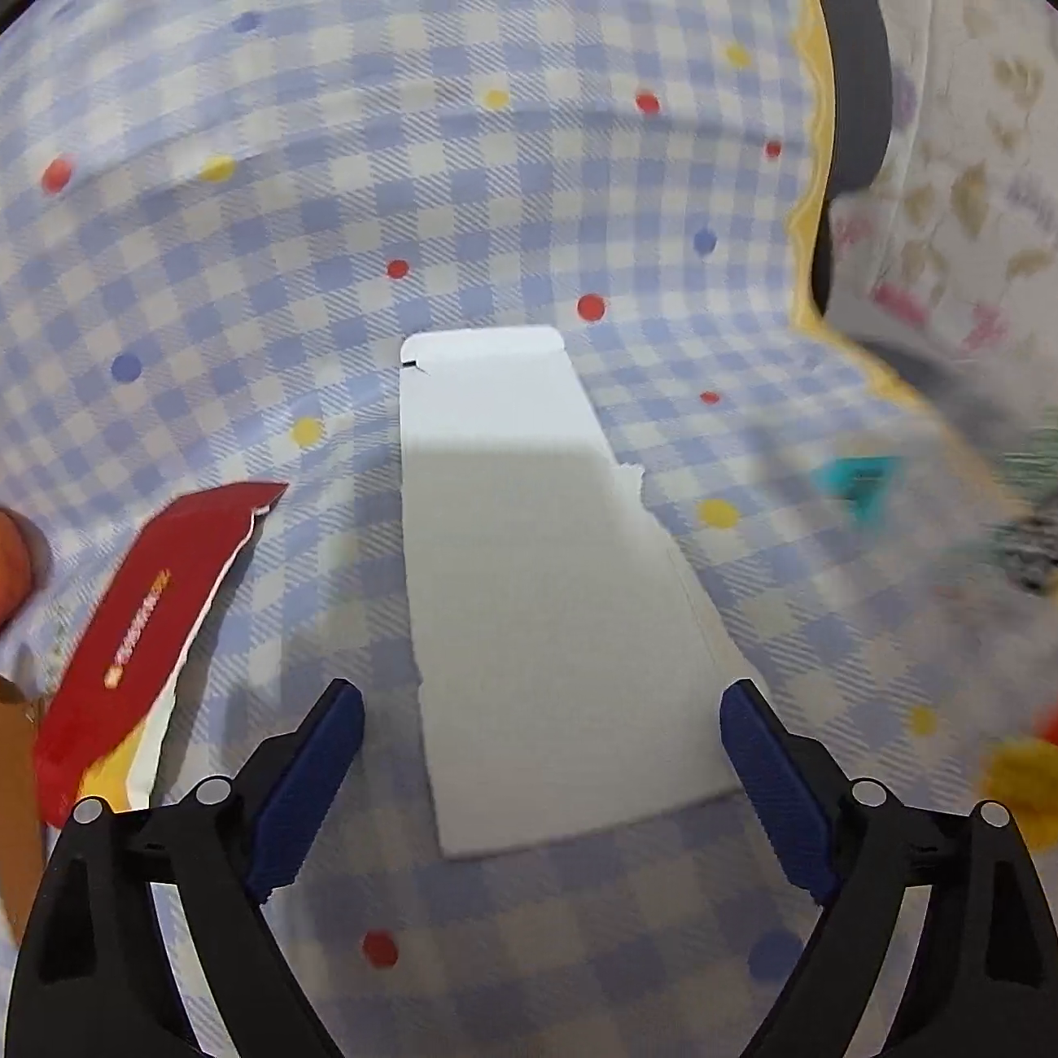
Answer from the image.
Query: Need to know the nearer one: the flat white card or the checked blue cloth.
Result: flat white card
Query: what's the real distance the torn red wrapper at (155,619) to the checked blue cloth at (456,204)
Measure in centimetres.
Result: 19.6
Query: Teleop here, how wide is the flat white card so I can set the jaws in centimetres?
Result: 8.5
